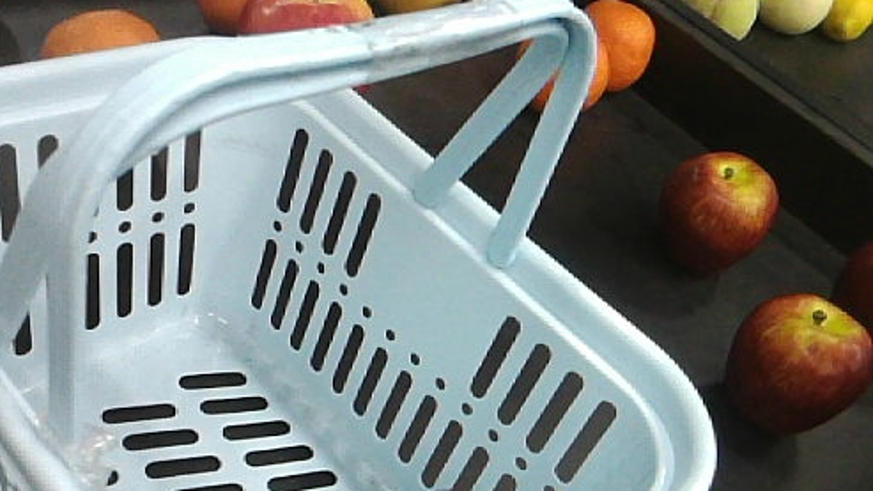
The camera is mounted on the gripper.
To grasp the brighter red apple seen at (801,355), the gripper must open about 8 cm.
